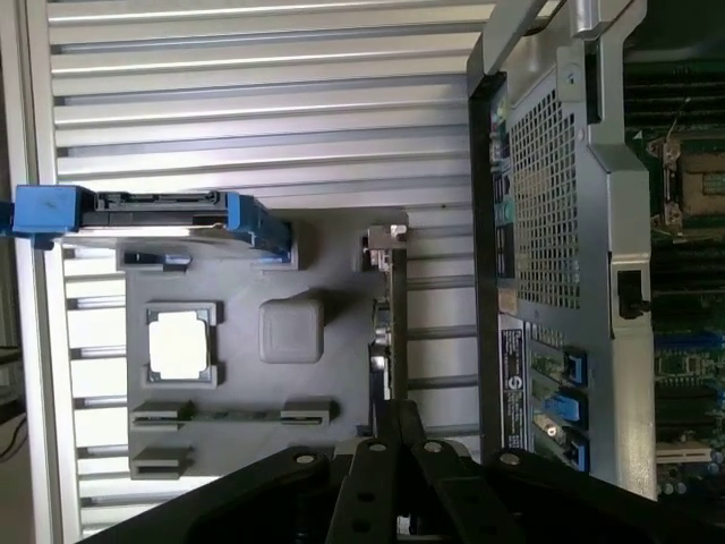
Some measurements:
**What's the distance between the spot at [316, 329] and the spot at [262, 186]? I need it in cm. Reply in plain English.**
The spot at [262, 186] lies at a distance from the spot at [316, 329] of about 18.4 cm.

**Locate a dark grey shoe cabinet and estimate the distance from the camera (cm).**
This photo doesn't show any dark grey shoe cabinet.

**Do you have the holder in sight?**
yes

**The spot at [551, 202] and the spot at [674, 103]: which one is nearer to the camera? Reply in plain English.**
Of the spot at [674, 103] and the spot at [551, 202], the one nearer the lens is the spot at [551, 202].

